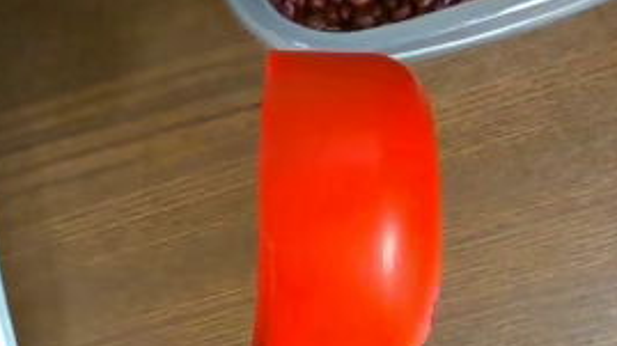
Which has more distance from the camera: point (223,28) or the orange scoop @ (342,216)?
point (223,28)
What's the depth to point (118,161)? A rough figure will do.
31 centimetres
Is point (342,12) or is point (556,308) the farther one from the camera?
point (556,308)
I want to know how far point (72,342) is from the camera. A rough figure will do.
31 centimetres
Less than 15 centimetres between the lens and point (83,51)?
no
